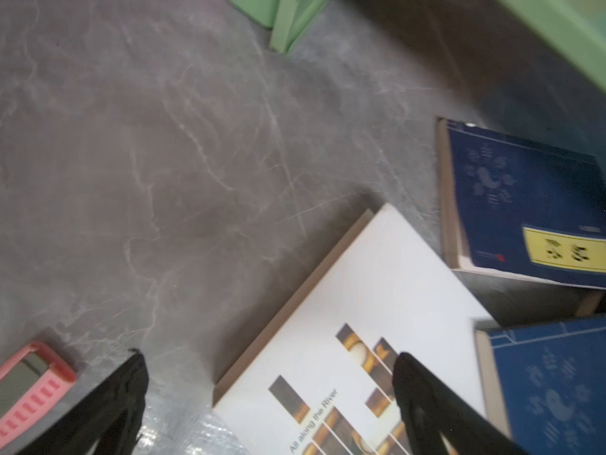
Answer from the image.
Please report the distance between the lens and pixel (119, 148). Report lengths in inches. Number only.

6.6

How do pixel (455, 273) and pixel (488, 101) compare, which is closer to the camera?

pixel (455, 273)

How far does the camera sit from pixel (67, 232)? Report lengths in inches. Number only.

5.9

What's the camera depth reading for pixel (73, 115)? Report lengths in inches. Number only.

6.4

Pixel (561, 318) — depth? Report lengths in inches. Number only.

10.5

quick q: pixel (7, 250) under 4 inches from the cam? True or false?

False.

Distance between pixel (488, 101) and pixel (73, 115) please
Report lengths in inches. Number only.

14.9

